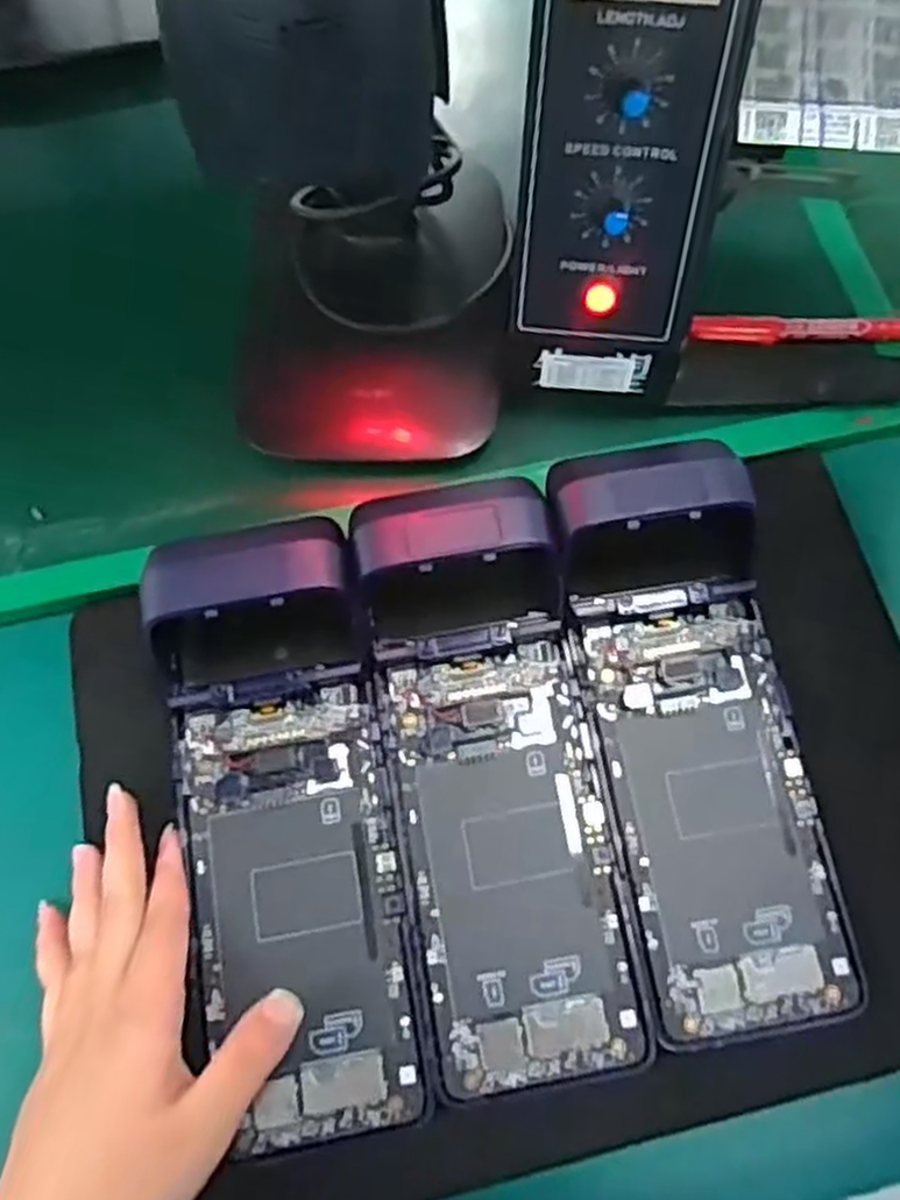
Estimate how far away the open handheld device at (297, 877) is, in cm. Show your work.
Opposite edges: (240, 530), (329, 1140)
Real size: about 23.6 cm
Apparent size = sqrt((329 - 240)^2 + (1140 - 530)^2) = 616 px
Focal length: about 920 px
Distance = focal length * real size / apparent size = 920 * 23.6 / 616 = 35.2 cm
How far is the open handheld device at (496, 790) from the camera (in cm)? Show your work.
Opposite edges: (448, 489), (547, 1083)
Real size: about 22.8 cm
Apparent size = sqrt((547 - 448)^2 + (1083 - 489)^2) = 602 px
Distance = focal length * real size / apparent size = 920 * 22.8 / 602 = 34.8 cm
